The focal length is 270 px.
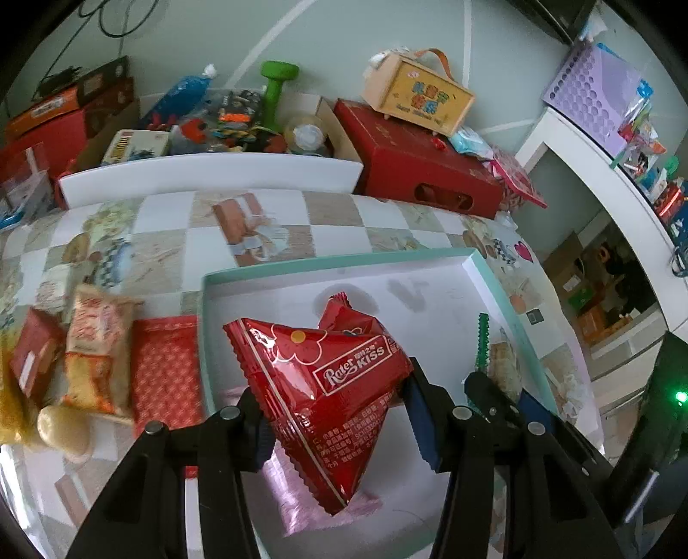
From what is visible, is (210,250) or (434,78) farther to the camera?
(434,78)

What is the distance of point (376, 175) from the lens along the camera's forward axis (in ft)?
1.205

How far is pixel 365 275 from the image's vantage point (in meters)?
0.248

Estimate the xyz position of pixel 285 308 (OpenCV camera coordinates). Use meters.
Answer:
(-0.046, 0.010, 0.209)

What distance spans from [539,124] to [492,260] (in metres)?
0.590

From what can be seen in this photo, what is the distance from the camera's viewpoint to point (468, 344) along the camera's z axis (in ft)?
0.802

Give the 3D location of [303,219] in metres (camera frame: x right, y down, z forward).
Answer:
(-0.040, -0.078, 0.263)

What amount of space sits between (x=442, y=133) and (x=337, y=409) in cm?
60.8

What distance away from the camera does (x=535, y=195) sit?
19.83 inches

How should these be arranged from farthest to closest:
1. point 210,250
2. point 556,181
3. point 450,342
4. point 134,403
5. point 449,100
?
1. point 556,181
2. point 449,100
3. point 450,342
4. point 210,250
5. point 134,403

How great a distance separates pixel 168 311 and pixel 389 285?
0.200 metres

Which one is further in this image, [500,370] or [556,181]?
[556,181]

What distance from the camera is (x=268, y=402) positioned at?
0.243 feet

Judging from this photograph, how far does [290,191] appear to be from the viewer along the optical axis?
0.283m

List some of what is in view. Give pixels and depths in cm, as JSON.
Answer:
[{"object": "glossy red Rater Kiss pouch", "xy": [327, 387], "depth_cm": 7.8}, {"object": "teal-rimmed white tray", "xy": [336, 267], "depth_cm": 22.4}, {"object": "worktop", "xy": [344, 228], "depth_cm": 27.5}]

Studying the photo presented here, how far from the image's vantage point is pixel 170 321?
168mm

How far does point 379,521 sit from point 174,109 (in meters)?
0.625

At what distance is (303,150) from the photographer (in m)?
0.341
